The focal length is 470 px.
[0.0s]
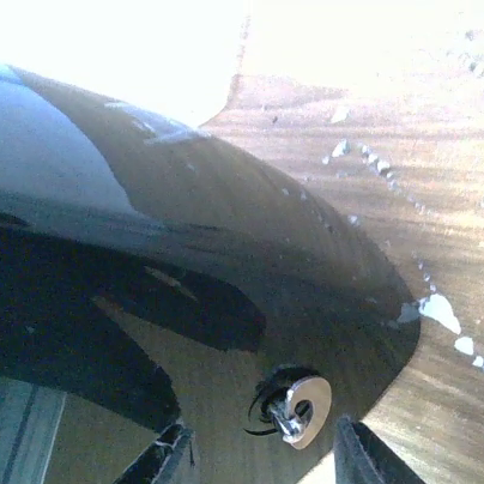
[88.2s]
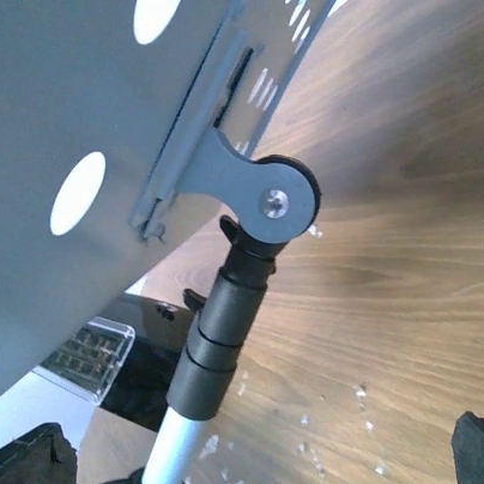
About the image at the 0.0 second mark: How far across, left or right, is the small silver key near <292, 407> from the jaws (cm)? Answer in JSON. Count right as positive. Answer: {"right_cm": 0.6}
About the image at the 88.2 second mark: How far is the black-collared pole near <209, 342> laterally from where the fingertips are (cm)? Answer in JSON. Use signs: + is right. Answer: {"right_cm": -2.4}
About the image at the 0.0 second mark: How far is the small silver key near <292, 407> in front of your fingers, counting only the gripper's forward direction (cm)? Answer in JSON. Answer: {"estimate_cm": 1.2}
